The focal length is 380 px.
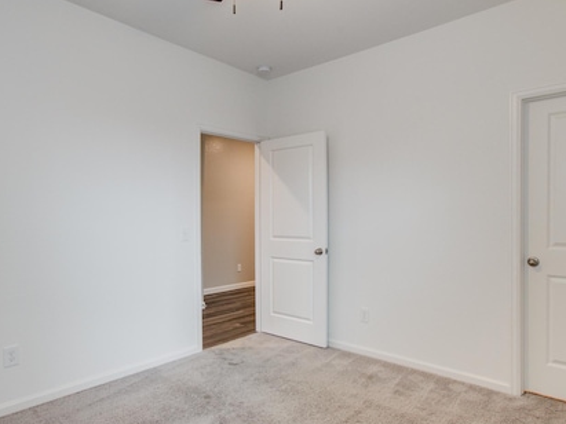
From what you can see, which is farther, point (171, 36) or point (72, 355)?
point (171, 36)

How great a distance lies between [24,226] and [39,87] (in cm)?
95

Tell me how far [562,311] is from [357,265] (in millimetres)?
1512

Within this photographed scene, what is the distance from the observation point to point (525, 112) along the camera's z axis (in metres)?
2.68

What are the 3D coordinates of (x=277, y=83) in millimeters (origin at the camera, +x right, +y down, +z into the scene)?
(-60, -1372, 4124)

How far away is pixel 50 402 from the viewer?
2545 millimetres

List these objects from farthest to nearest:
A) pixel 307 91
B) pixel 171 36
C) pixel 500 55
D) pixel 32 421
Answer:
pixel 307 91 → pixel 171 36 → pixel 500 55 → pixel 32 421

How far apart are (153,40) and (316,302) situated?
8.92ft

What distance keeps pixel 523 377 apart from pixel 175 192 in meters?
3.04

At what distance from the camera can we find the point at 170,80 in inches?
132

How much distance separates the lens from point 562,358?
2.56 meters

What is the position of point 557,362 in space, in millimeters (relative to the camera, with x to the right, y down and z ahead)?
(1846, 1019, 2582)

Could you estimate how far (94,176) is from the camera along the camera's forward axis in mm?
2858

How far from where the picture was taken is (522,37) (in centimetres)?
265

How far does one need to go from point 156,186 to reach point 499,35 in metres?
2.84

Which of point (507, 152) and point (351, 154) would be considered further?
point (351, 154)

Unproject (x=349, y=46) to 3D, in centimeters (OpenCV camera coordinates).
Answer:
(57, -144, 336)

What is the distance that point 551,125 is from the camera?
2.60 metres

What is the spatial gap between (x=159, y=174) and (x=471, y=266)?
8.50 feet

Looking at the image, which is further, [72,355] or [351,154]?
[351,154]

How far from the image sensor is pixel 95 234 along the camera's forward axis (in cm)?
285

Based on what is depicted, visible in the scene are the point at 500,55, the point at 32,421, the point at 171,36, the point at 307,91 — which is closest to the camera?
the point at 32,421

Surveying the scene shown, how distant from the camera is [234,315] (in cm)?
474
